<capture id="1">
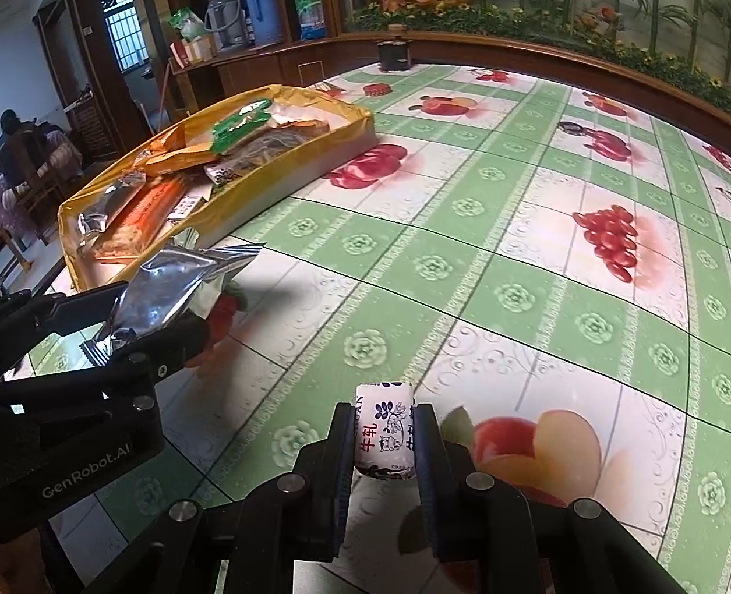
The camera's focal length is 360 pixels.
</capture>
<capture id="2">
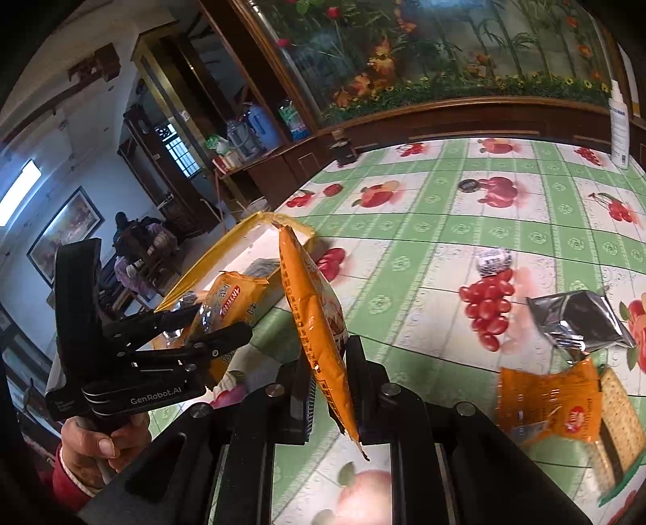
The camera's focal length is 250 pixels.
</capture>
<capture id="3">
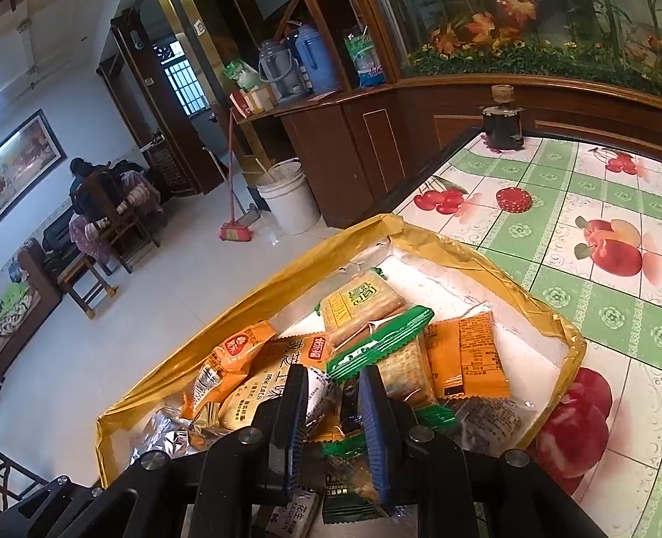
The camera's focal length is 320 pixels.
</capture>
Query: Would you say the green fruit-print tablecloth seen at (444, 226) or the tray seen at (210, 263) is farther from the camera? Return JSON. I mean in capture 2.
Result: {"result": "tray"}
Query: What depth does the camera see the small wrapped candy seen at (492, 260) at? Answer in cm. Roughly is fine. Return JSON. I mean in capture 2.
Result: {"result_cm": 21}
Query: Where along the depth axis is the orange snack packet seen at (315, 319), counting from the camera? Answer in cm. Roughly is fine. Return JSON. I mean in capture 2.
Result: {"result_cm": 9}
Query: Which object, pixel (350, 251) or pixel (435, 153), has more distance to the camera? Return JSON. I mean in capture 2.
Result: {"result": "pixel (435, 153)"}
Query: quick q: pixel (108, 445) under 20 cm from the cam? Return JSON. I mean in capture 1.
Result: {"result": true}
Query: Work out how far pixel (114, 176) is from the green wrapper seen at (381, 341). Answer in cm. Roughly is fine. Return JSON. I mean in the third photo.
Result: {"result_cm": 315}
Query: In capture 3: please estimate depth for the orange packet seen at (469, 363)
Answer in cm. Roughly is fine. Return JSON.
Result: {"result_cm": 15}
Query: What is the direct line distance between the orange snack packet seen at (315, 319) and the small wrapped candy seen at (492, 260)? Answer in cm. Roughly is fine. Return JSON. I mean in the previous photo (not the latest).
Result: {"result_cm": 21}
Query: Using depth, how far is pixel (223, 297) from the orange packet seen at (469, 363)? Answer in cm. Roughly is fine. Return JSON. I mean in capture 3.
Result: {"result_cm": 171}
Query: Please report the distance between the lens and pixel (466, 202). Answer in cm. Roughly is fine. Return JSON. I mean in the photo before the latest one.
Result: {"result_cm": 29}
